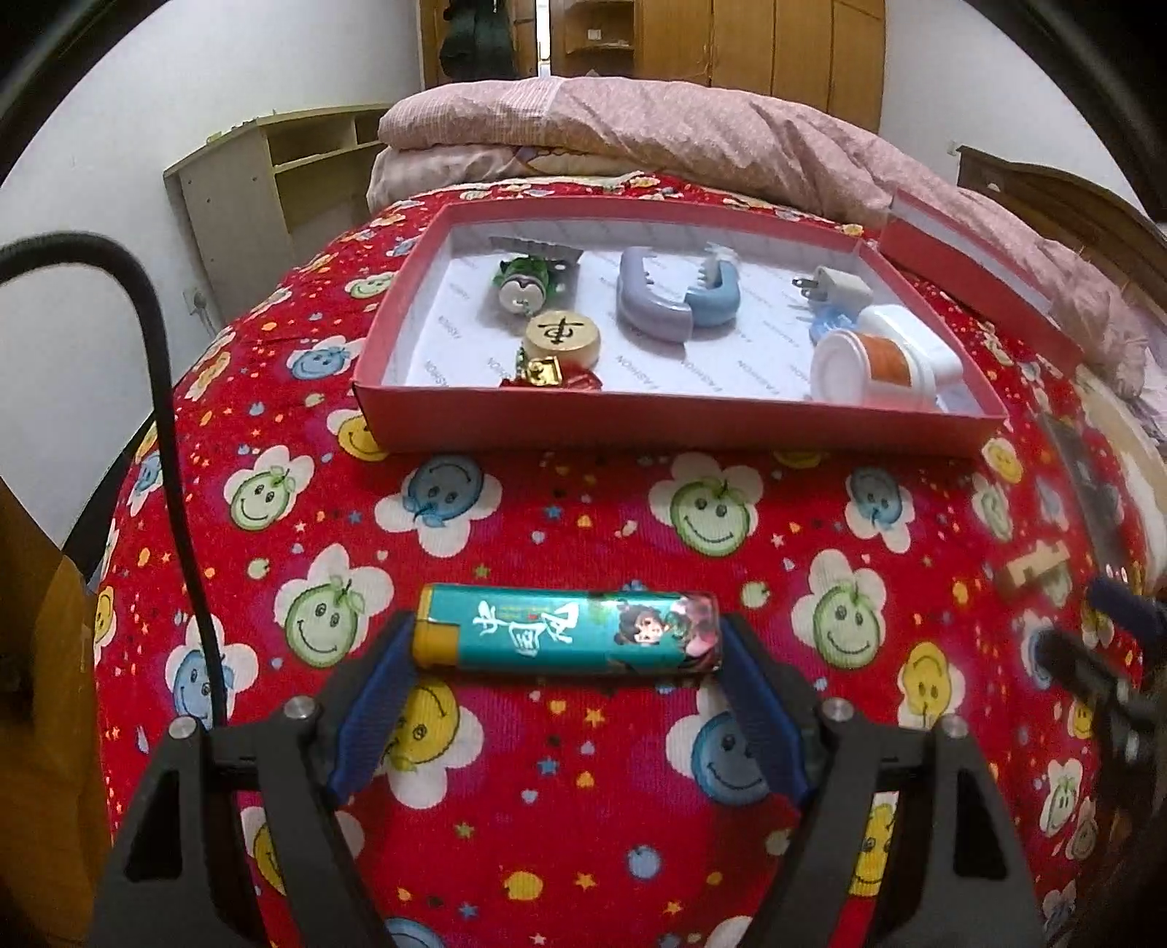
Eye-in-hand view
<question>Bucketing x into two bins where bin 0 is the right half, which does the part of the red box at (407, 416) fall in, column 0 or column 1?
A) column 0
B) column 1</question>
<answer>B</answer>
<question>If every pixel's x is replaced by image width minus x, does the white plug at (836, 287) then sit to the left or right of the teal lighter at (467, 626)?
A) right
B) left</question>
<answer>B</answer>
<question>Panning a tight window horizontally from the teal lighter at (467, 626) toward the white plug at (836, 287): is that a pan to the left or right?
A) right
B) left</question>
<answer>A</answer>
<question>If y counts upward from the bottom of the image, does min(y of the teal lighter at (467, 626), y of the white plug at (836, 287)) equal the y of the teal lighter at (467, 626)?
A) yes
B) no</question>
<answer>A</answer>
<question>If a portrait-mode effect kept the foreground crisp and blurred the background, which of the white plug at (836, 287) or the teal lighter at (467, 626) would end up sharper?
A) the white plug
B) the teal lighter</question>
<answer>B</answer>
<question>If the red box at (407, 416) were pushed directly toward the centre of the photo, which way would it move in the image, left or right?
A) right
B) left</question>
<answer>A</answer>
